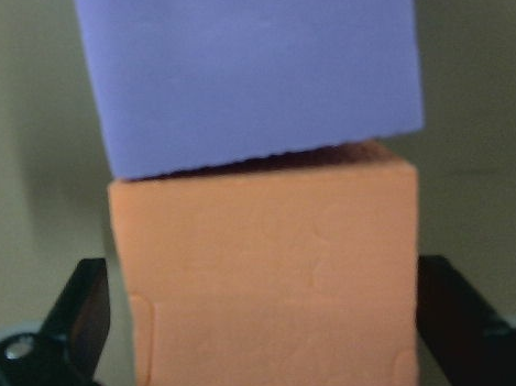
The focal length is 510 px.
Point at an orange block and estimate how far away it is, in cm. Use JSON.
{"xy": [272, 288], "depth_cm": 10.2}
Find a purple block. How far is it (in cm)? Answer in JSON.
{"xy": [243, 13], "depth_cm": 9.0}
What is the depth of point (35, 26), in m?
0.157
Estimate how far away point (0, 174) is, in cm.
16.5
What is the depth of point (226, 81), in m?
0.092
